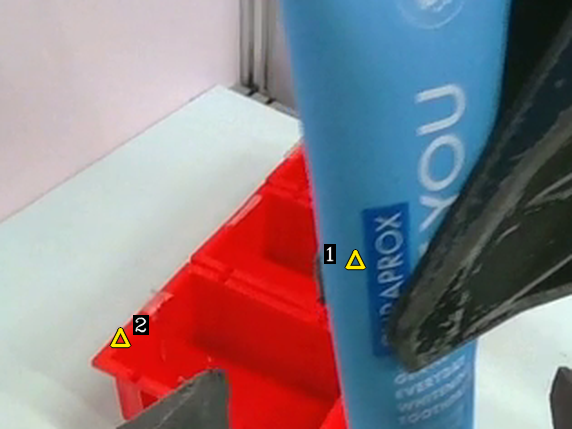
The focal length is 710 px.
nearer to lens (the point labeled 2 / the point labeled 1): the point labeled 1
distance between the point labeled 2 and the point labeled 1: 42.8 centimeters
